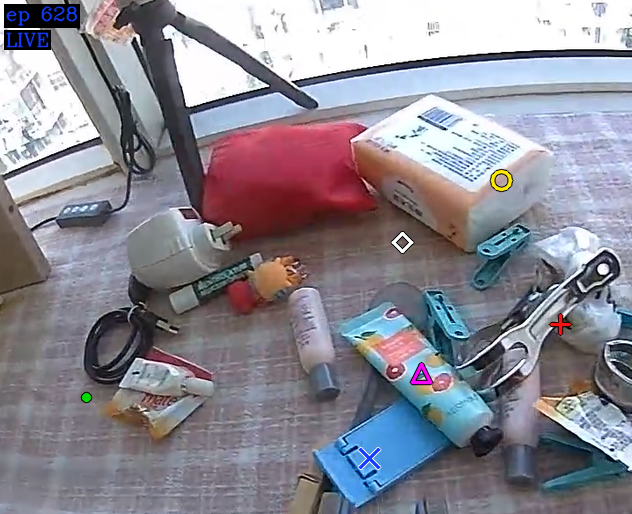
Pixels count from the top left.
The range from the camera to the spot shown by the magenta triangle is twenty-seven centimetres.
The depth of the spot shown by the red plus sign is twenty-seven centimetres.
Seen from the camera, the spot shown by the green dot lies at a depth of thirty-five centimetres.
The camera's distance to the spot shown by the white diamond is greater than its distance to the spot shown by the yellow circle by five centimetres.
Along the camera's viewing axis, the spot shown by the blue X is twenty-six centimetres out.
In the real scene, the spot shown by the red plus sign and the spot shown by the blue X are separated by thirteen centimetres, point to point.
